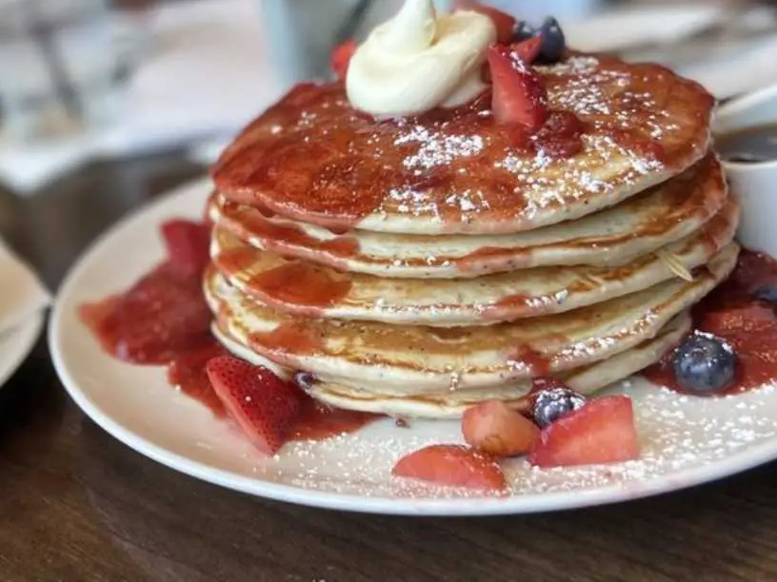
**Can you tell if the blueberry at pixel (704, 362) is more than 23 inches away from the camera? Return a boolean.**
False

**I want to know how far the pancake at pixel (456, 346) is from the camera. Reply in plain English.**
The picture puts the pancake at pixel (456, 346) at a depth of 17.2 inches.

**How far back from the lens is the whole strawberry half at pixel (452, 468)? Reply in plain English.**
Looking through the camera, the whole strawberry half at pixel (452, 468) is about 16.1 inches away.

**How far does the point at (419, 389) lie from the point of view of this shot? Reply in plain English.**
The z-distance from the camera to the point at (419, 389) is 17.2 inches.

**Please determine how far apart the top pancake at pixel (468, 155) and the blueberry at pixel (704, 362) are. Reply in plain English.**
Measured in 3D, the distance from the top pancake at pixel (468, 155) to the blueberry at pixel (704, 362) is 3.2 inches.

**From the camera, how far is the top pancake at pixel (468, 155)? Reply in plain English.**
The top pancake at pixel (468, 155) is at a depth of 17.3 inches.

